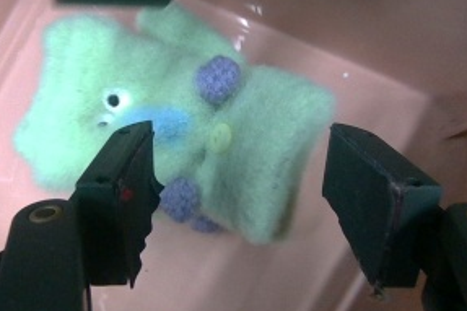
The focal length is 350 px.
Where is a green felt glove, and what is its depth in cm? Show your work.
Position in the image: (189, 139)
Opposite edges: (42, 75), (308, 156)
Apparent size = √((308 - 42)² + (156 - 75)²) = 278 px
Physical size ≈ 10.4 cm
Depth = focal length × physical size / apparent size = 350 × 10.4 / 278 = 13.1 cm
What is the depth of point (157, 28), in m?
0.141
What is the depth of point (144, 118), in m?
0.131
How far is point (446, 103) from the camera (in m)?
0.140
